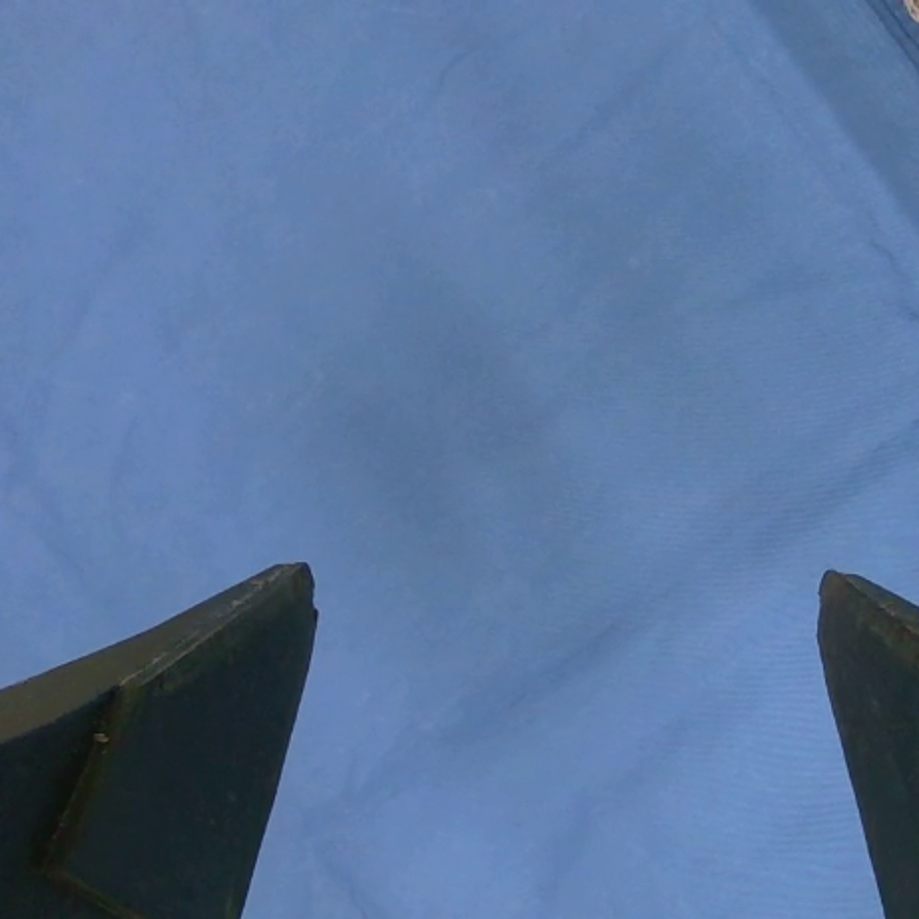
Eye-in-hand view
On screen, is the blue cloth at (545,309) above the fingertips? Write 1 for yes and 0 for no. 1.
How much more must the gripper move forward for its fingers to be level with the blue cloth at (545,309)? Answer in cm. Approximately 15.0 centimetres.
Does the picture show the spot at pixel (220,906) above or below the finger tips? Below.
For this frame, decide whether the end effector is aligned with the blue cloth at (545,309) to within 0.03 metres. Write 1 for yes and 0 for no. 0
